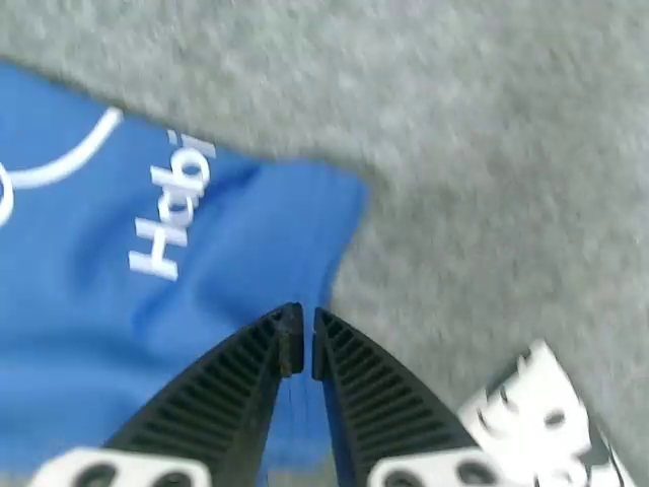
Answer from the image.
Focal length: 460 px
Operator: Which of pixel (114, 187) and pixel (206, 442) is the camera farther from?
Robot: pixel (114, 187)
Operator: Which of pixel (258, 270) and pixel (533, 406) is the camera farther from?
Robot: pixel (533, 406)
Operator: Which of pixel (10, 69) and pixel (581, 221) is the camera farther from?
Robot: pixel (581, 221)
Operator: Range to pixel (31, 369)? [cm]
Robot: 18.5
